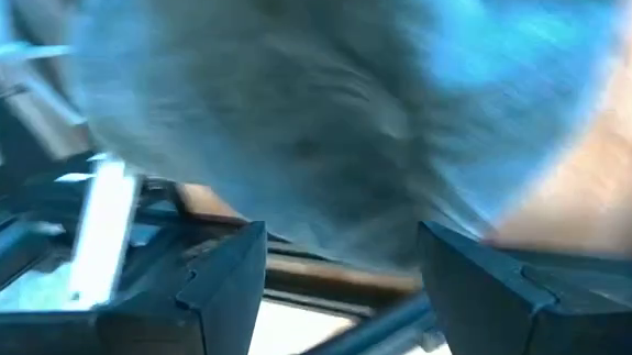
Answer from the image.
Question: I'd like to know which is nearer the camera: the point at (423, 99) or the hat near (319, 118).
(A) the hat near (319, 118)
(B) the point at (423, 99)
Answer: (B)

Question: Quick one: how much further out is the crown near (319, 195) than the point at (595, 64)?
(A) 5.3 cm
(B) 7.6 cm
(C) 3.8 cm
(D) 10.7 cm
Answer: (A)

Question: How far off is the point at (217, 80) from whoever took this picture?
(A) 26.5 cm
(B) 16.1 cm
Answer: (B)

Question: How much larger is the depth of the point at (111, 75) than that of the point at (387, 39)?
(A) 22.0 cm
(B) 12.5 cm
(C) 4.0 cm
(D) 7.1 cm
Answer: (D)

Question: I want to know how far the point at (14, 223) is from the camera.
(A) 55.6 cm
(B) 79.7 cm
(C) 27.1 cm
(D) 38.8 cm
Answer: (D)

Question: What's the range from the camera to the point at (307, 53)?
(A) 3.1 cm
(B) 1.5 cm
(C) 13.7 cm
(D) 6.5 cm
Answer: (C)

